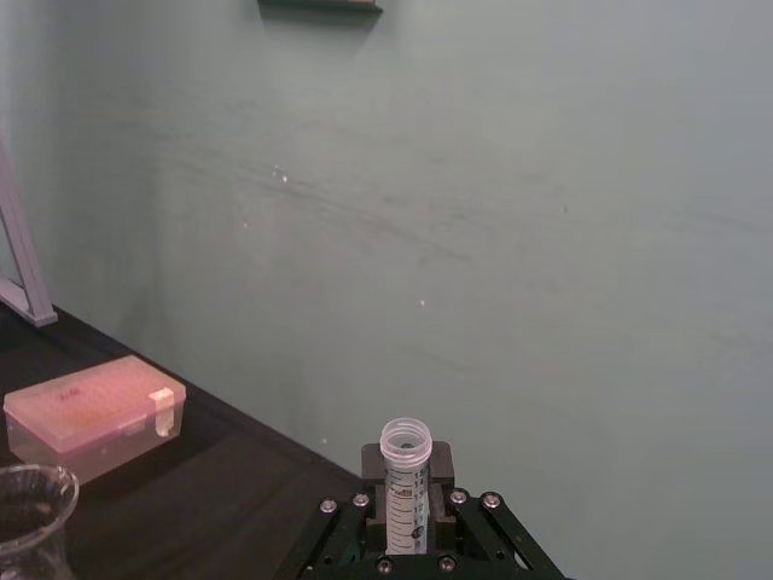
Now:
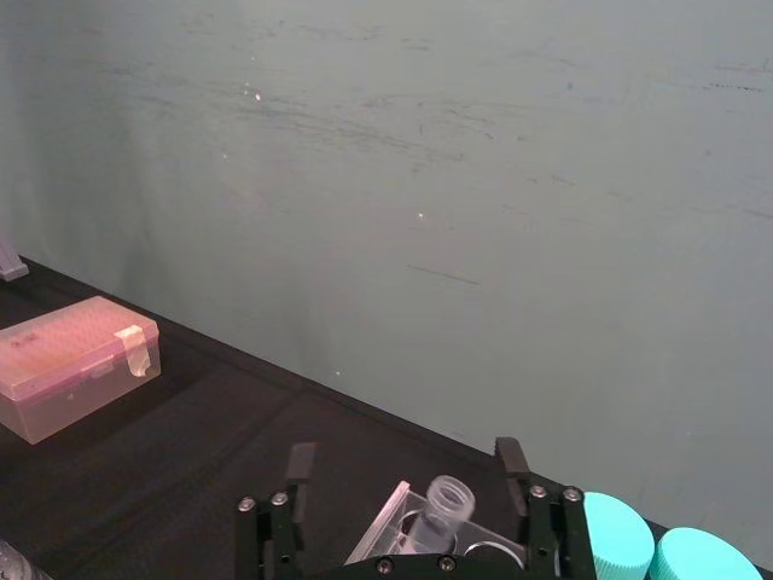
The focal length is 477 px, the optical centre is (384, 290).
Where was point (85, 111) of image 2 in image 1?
[118, 168]
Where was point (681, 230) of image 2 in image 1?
[656, 343]
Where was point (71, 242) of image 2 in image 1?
[79, 283]
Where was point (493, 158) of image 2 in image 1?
[493, 260]
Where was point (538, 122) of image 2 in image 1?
[535, 235]
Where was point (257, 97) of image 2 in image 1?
[284, 179]
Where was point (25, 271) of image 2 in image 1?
[55, 318]
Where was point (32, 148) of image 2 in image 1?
[59, 192]
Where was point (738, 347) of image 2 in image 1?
[704, 455]
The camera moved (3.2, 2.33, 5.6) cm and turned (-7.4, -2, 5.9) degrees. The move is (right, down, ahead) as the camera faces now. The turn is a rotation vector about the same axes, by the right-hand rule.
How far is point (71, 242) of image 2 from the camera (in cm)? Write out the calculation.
Match in image 1: (79, 283)
Lens distortion: small
Corrected for the turn = (79, 283) rotated by (7.4, 2, -5.9) degrees = (98, 252)
Disparity in x = 98 - 71 = 27 px
Pixels from centre = 98 - 384 = -286 px
Depth = (focal length * move right - pixels from centre * move ahead) / disparity = (477 * 3.2 - (-286) * 5.6) / 27 = (1526.4 - (-1601.6)) / 27 = 3128 / 27 = 115.9 cm
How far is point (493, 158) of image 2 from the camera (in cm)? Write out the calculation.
Match in image 1: (493, 260)
Lens distortion: small
Corrected for the turn = (493, 260) rotated by (7.4, 2, -5.9) degrees = (506, 185)
Disparity in y = 185 - 158 = 27 px
Pixels from centre = 185 - 290 = -105 px
Depth = (focal length * move down - pixels from centre * move ahead) / disparity = (477 * 2.33 - (-105) * 5.6) / 27 = (1111.41 - (-588)) / 27 = 1699.41 / 27 = 62.9 cm
